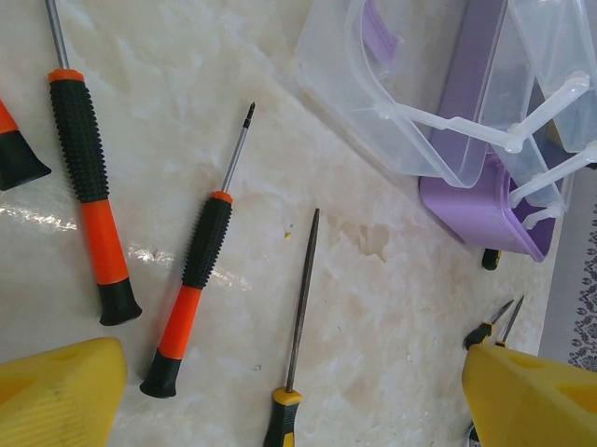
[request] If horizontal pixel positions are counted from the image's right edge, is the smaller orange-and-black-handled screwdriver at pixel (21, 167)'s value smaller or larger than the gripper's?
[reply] larger
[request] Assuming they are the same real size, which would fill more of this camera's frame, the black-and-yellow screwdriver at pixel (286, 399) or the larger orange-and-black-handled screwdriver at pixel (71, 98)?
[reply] the larger orange-and-black-handled screwdriver
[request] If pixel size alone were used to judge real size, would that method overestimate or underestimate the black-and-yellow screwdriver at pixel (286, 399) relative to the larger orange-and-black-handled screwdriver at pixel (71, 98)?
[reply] underestimate
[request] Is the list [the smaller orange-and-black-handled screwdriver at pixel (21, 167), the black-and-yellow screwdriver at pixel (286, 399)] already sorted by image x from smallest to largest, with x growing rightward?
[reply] yes
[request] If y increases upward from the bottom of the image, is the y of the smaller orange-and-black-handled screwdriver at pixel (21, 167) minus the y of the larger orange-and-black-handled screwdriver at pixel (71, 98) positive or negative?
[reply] negative
